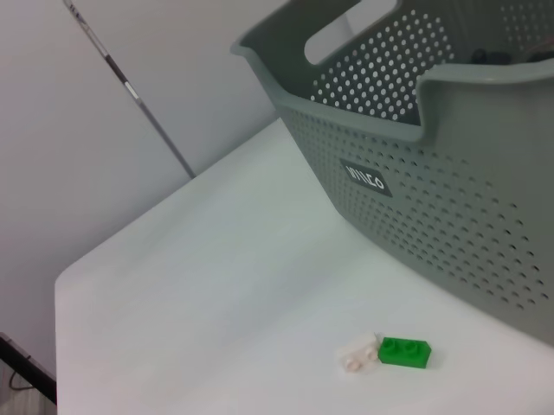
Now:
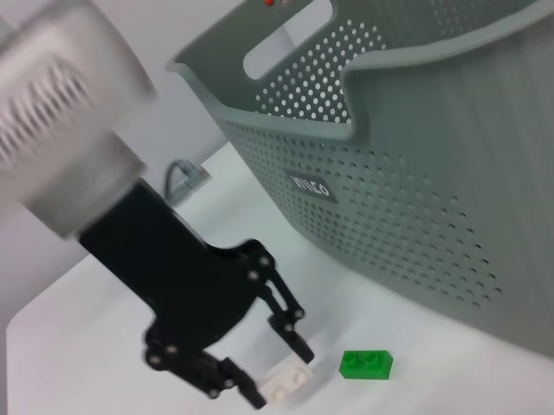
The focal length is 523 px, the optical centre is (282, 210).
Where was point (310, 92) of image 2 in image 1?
[367, 79]
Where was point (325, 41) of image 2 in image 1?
[387, 29]
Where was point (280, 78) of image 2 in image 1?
[338, 64]
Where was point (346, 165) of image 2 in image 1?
[407, 163]
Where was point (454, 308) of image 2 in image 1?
[498, 307]
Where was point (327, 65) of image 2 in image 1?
[387, 53]
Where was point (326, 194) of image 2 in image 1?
[381, 187]
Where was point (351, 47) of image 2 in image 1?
[412, 37]
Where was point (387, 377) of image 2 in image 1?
[424, 366]
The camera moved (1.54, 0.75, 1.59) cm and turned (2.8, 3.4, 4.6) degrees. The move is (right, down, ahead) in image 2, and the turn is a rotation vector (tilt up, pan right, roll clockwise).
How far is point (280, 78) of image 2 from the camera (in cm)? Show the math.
Match in image 1: (338, 64)
Lens distortion: small
Corrected for the turn = (338, 64) rotated by (-2.8, -3.4, -4.6) degrees = (296, 89)
Disparity in x = 296 - 280 = 16 px
Pixels from centre = 296 - 282 = 14 px
Depth = (focal length × move right - pixels from centre × move ahead) / disparity = (523 × 1.54 - 14 × 1.59) / 16 = (805.42 - 22.26) / 16 = 783.16 / 16 = 48.9 cm
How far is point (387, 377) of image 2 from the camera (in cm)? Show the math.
Match in image 1: (424, 366)
Lens distortion: small
Corrected for the turn = (424, 366) rotated by (-2.8, -3.4, -4.6) degrees = (406, 381)
Disparity in x = 406 - 387 = 19 px
Pixels from centre = 406 - 282 = 124 px
Depth = (focal length × move right - pixels from centre × move ahead) / disparity = (523 × 1.54 - 124 × 1.59) / 19 = (805.42 - 197.16) / 19 = 608.26 / 19 = 32.0 cm
